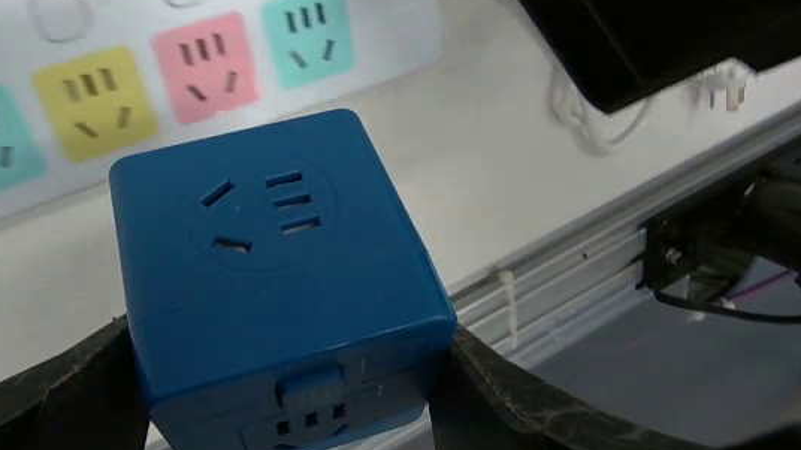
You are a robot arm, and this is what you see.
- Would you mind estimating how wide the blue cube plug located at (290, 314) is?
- About 5.7 centimetres across.
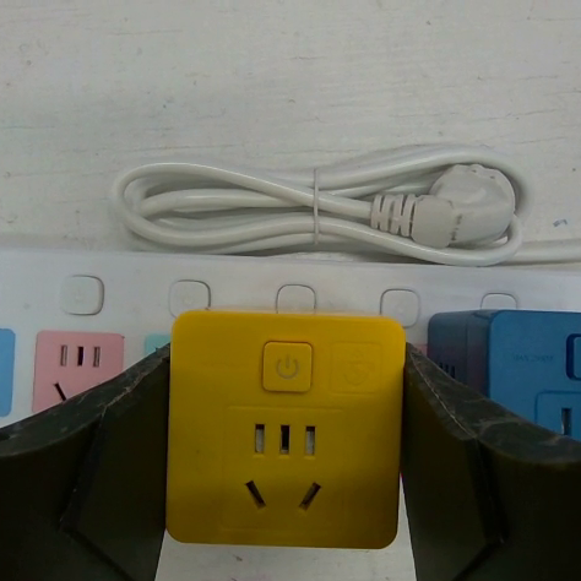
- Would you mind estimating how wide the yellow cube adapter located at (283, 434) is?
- About 5.7 centimetres across.
